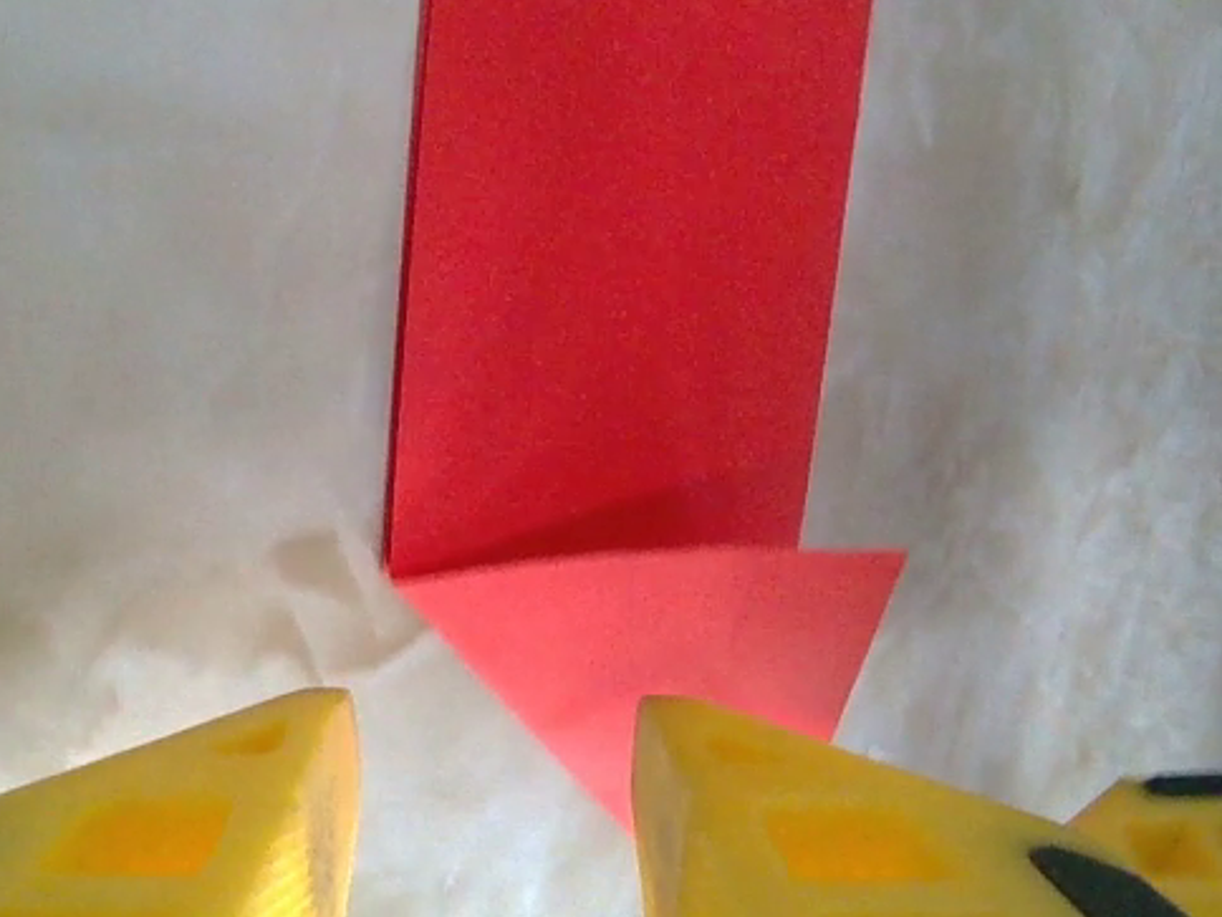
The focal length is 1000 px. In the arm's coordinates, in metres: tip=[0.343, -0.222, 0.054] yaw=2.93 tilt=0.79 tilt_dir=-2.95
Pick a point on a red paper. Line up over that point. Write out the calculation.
Red paper: at (642, 36)
Going straight down, the gripper lands at: (283, 619)
Gap right in the image ≈ 0.059 m
Gap up in the image ≈ 0.075 m
Image right, in the arm's axes = (cos(yaw), sin(yaw)) = (cos(2.93), sin(2.93)) = (-0.978, 0.210)
Image up, in the arm's axes = (-sin(yaw), cos(yaw)) = (-0.210, -0.978)
Move = gap right · image right + gap up · image up = 0.059 · (-0.978, 0.210) + 0.075 · (-0.210, -0.978) = (-0.073, -0.061) m
Target = tip + move = (0.343, -0.222) + (-0.073, -0.061) = (0.270, -0.283) m
Distance to move = √((-0.073)² + (-0.061)²) = 0.095 m
Lined up before moving (within 0.02 m)? 0.095 ≥ 0.02, so no
